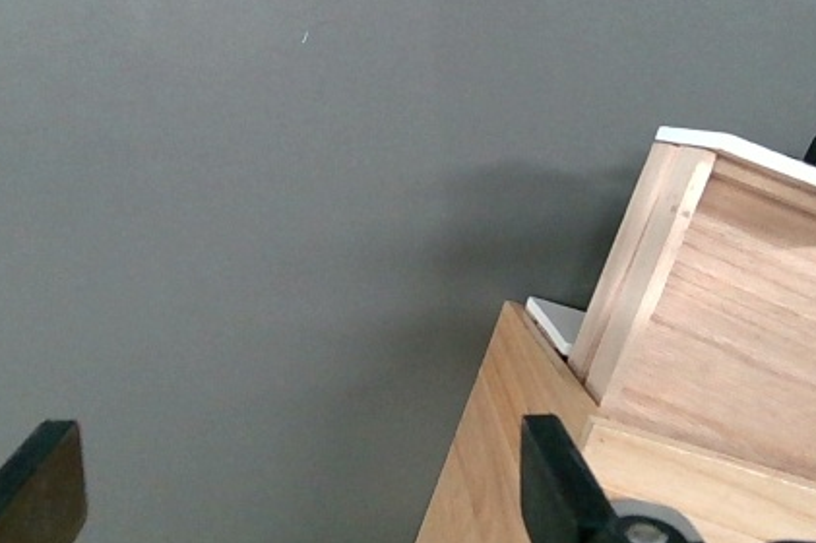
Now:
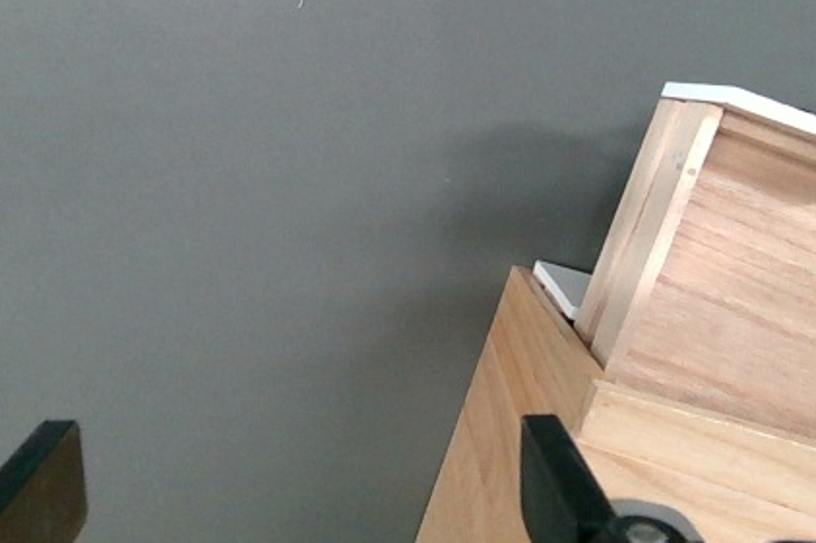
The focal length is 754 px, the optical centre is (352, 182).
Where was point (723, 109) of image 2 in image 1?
[716, 154]
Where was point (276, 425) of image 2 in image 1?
[267, 456]
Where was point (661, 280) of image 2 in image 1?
[654, 318]
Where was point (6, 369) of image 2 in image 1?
out of view
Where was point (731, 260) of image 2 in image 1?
[721, 300]
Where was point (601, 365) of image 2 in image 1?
[596, 401]
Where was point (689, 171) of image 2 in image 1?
[683, 213]
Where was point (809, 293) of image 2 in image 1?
[795, 334]
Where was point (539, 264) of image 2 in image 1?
[532, 300]
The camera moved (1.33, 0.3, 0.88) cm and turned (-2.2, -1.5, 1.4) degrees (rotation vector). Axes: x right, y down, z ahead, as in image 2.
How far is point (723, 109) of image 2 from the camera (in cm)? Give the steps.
Same point in image 1: (716, 154)
Lens distortion: small
Without the rotation = (716, 154) rotated by (2.2, 1.5, -1.4) degrees = (740, 115)
Shift in x = 740 − 723 = 17 px
Pixels from centre = 740 − 352 = 388 px
Depth = (focal length × move right − pixels from centre × move ahead) ÷ shift = (754 × 1.33 − 388 × 0.88) ÷ 17 = (1002.82 − 341.44) ÷ 17 = 661.38 ÷ 17 = 38.9 cm
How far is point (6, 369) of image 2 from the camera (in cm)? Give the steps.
Same point in image 1: out of view, so can't triangulate
Depth by eye ≈ 60.4 cm
